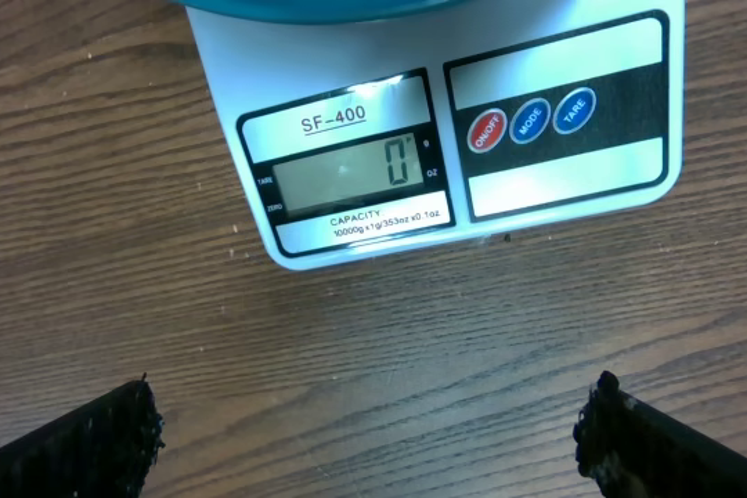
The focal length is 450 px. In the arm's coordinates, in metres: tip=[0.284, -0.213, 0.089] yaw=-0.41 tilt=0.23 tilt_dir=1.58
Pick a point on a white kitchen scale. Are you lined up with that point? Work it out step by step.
White kitchen scale: pixel (471, 119)
Where the gripper would land: (399, 273)
Gap right in the image ≈ 0.024 m
Gap up in the image ≈ 0.062 m
Image right, in the arm's axes = (cos(yaw), sin(yaw)) = (cos(-0.41), sin(-0.41)) = (0.917, -0.399)
Image up, in the arm's axes = (-sin(yaw), cos(yaw)) = (0.399, 0.917)
Move = gap right * image right + gap up * image up = 0.024 * (0.917, -0.399) + 0.062 * (0.399, 0.917) = (0.047, 0.047) m
New position = tip + move = (0.284, -0.213) + (0.047, 0.047) = (0.331, -0.166) m
Distance to move = sqrt(0.047^2 + 0.047^2) = 0.066 m
Lined up (within 0.02 m)? 0.066 >= 0.02, so no
